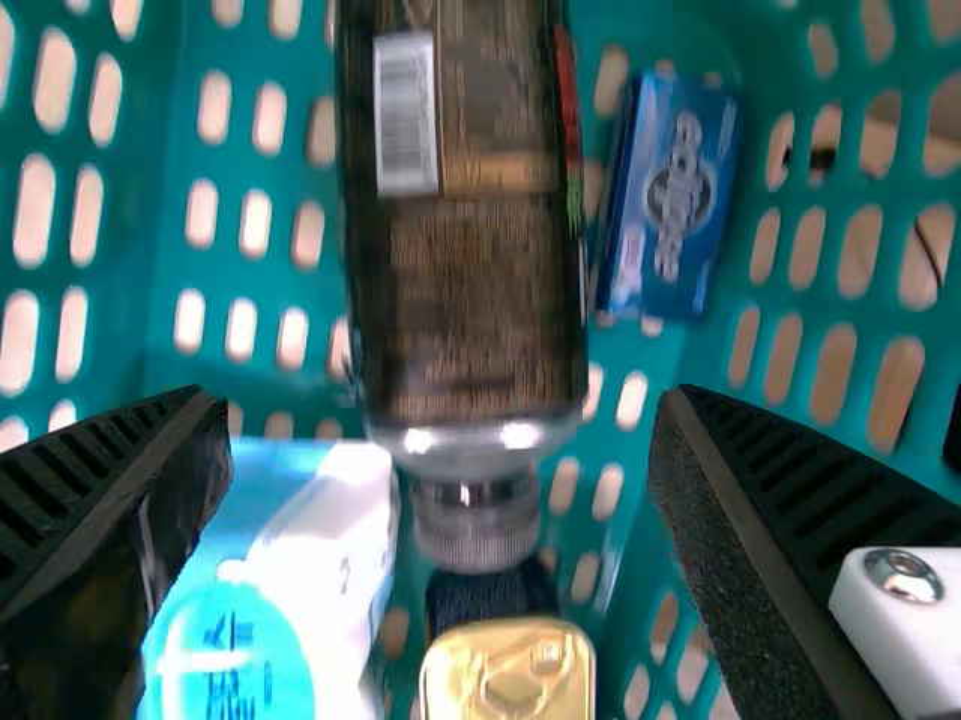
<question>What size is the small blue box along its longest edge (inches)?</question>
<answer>2.9</answer>
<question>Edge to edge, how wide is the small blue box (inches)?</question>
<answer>1.6</answer>
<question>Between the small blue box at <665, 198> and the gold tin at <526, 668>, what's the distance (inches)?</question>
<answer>6.1</answer>
